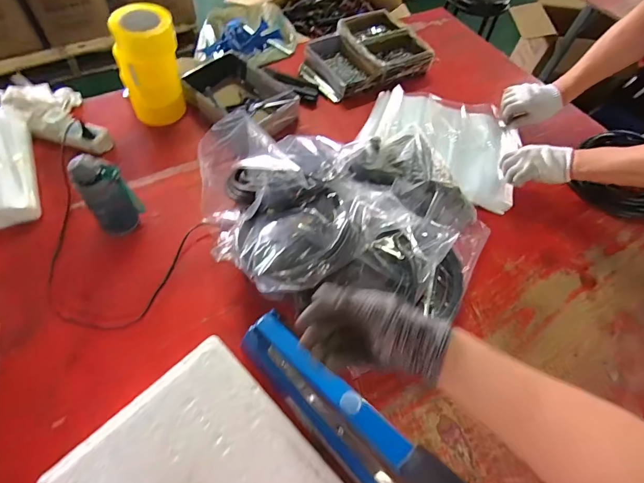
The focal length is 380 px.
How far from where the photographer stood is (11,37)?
1.534m

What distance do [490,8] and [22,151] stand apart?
6.107 feet

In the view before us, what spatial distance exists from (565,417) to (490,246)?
0.520 meters

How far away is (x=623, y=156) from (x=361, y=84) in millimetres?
583

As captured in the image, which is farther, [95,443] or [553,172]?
[553,172]

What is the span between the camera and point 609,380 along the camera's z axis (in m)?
0.669

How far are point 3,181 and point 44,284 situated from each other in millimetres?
223

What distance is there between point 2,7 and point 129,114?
1.221 meters

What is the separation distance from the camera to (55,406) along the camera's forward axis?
55.8cm

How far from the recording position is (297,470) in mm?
502

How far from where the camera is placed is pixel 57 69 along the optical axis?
1681mm

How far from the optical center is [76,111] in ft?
2.786

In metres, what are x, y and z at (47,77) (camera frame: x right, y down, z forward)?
(-1.250, -0.747, 1.670)

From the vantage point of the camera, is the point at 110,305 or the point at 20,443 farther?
the point at 110,305

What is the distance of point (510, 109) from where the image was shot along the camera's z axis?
0.928m

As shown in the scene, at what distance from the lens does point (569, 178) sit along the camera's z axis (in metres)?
0.773

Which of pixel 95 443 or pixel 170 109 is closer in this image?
pixel 95 443

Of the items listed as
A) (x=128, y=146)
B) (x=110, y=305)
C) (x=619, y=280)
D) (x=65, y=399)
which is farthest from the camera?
(x=128, y=146)

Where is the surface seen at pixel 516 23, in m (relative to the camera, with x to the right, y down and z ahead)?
(1.031, -1.159, 2.022)

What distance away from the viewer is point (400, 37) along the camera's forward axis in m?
1.084

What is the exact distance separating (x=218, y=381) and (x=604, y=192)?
89.1 cm

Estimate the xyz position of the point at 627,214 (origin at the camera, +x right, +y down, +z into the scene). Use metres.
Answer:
(0.655, -0.059, 0.836)

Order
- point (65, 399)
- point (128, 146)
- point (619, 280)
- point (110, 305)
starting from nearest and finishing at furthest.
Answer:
point (65, 399), point (110, 305), point (619, 280), point (128, 146)
